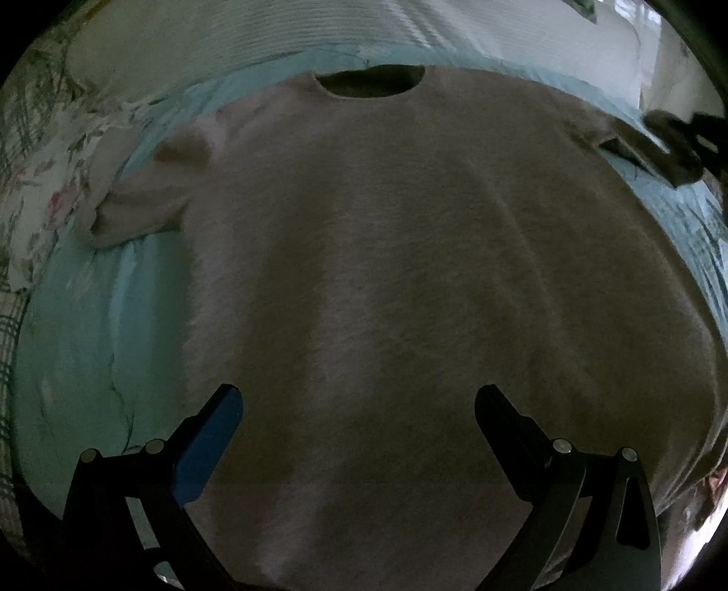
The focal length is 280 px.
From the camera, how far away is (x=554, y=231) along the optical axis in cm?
17.0

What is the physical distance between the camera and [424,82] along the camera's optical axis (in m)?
0.283

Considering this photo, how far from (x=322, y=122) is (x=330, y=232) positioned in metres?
0.164

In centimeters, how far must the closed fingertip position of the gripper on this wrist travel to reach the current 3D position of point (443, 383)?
4.5

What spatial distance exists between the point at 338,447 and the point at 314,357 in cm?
5.0

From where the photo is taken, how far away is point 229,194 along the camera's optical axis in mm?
226

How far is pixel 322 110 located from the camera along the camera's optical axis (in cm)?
26.5

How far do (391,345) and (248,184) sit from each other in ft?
0.637

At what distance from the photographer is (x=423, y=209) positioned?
18.8cm

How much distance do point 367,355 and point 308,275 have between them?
6.4 cm

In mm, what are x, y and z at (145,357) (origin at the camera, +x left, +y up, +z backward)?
(159, -38, -162)

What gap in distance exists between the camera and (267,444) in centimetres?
13.1

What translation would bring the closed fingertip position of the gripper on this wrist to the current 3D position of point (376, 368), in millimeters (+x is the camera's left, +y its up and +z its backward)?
(-9, 2, -15)

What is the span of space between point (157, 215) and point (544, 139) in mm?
429

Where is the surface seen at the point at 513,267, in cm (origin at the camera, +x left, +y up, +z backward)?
(-9.8, 2.5, -16.1)

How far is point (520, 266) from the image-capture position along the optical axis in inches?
6.32

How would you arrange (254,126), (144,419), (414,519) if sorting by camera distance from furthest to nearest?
(254,126) > (144,419) > (414,519)

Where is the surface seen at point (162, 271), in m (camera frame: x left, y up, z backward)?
(0.170, 0.030, -0.197)

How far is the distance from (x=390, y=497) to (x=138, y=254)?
295 millimetres

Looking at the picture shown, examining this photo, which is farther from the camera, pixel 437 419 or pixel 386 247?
pixel 386 247

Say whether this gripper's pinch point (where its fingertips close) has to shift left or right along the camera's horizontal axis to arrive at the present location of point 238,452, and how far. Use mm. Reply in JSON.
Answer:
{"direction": "left", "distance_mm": 67}

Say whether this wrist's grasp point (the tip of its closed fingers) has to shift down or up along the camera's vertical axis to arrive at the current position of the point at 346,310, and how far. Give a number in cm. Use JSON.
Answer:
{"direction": "up", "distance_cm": 3.2}

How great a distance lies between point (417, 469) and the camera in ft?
0.390

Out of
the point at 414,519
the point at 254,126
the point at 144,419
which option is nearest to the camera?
the point at 414,519

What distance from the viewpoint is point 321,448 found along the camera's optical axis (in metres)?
0.128

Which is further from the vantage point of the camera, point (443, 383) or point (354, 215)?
point (354, 215)

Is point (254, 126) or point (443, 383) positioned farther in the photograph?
point (254, 126)
